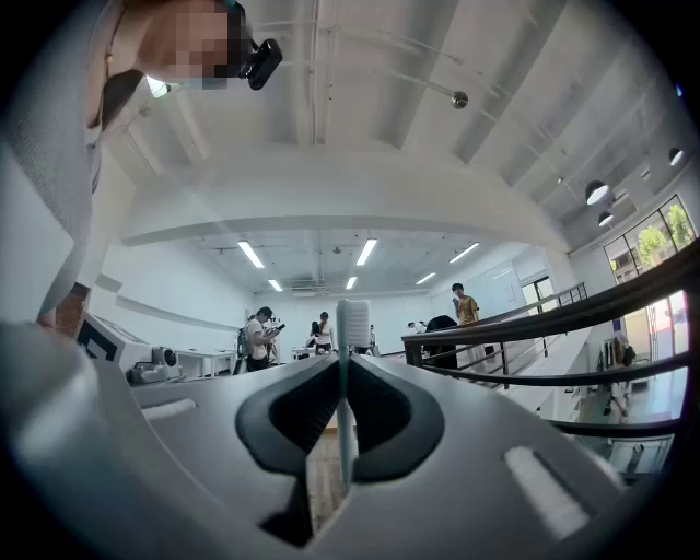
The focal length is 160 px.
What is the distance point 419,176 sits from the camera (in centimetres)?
179.9

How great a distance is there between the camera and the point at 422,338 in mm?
1027

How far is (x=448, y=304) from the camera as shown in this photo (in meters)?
4.95

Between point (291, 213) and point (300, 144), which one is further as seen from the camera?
point (300, 144)

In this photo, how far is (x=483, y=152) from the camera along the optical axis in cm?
197.1

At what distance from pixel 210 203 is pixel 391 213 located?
71.00 inches

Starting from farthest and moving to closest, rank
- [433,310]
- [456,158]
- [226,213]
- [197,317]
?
[433,310] > [197,317] > [456,158] > [226,213]

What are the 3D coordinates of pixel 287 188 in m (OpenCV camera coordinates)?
(-0.604, -0.852, 1.433)

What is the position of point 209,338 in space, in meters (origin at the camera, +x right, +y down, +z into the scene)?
(-3.497, 1.554, 3.243)

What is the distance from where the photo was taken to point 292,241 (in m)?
3.72

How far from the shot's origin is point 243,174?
4.682 ft

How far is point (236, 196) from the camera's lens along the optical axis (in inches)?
52.55

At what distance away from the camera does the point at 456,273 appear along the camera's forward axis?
194.93 inches

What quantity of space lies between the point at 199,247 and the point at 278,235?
191.1cm

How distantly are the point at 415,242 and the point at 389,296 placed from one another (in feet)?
6.53

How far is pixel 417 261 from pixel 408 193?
4.08 m

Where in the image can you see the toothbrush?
[351,327]

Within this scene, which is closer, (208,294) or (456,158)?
(456,158)
